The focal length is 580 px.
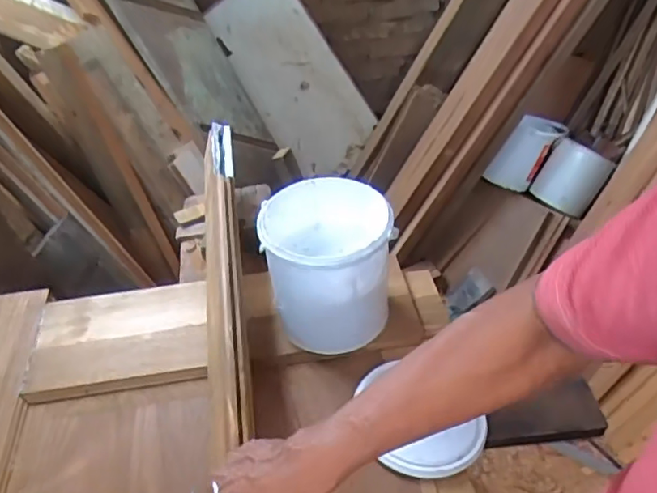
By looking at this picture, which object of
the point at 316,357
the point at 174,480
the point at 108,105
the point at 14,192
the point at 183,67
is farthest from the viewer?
the point at 183,67

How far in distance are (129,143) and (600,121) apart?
137.1 cm

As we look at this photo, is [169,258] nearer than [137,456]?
No

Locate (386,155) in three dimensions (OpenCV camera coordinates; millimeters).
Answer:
(184, -289, 1870)

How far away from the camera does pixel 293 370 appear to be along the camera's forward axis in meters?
0.82

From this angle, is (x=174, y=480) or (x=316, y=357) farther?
(x=316, y=357)

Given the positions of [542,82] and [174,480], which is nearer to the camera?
[174,480]

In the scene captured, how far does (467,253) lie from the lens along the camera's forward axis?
67.69 inches

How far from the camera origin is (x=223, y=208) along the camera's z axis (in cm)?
87.2

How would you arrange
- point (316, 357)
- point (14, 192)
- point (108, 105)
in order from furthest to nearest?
1. point (108, 105)
2. point (14, 192)
3. point (316, 357)

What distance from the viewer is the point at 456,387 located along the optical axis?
425 mm

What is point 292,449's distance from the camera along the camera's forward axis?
0.45m

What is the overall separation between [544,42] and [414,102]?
389 mm

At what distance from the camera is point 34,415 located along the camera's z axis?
79.8 cm

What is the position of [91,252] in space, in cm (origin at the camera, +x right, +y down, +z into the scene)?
(-49.1, 1.2, 121.1)

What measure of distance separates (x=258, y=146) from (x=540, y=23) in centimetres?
83.3

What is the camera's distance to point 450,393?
0.43m

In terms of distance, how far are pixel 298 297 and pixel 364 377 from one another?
0.15m

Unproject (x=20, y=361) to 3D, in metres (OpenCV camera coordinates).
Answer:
(-0.447, 0.167, 0.843)

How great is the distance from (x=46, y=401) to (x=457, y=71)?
1534mm

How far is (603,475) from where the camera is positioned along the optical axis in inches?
54.43

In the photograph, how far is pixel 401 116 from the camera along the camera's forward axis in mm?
1827

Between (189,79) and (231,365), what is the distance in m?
0.99
